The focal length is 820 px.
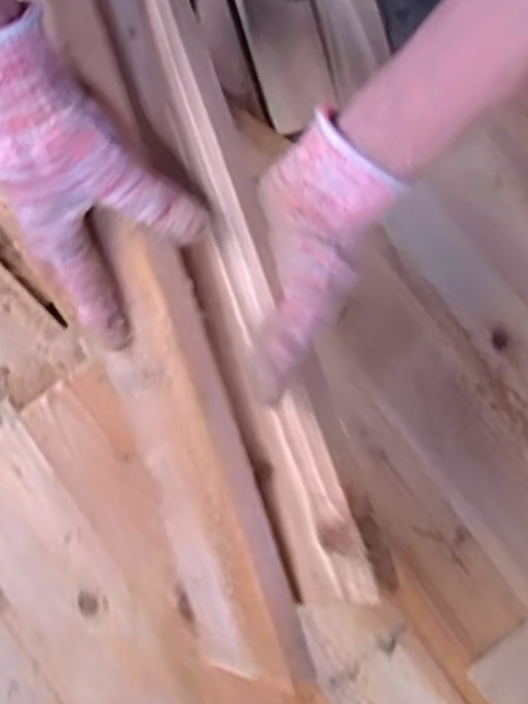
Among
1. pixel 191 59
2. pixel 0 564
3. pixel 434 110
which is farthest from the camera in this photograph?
pixel 0 564

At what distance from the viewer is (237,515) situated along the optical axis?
1.505 ft

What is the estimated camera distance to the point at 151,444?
0.497m

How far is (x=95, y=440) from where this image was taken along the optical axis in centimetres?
65.9

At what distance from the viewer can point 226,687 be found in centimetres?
65.2

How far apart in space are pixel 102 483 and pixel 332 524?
0.264 meters

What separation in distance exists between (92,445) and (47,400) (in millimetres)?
50

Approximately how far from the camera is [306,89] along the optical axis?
38.22 inches

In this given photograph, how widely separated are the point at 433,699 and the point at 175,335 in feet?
1.266

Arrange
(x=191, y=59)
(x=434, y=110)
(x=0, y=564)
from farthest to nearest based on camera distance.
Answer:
(x=0, y=564)
(x=191, y=59)
(x=434, y=110)

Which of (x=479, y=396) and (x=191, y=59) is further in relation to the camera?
(x=479, y=396)

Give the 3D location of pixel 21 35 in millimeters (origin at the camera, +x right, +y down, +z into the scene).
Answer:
(-116, -150, 371)

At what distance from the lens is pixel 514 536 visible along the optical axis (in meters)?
0.675

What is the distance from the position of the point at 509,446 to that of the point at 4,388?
418 millimetres

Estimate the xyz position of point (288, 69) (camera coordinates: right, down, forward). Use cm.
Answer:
(3.0, -34.3, 96.8)

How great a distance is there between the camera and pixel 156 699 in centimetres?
64.7

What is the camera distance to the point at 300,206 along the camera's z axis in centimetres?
42.7

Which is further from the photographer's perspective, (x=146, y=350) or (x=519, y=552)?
(x=519, y=552)

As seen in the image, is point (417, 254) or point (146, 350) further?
point (417, 254)

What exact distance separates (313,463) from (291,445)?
0.049 feet

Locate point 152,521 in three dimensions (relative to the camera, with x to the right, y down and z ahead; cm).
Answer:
(-8.8, 13.0, 66.1)

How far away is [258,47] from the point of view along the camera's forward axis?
959 mm

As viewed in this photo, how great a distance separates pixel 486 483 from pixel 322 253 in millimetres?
336
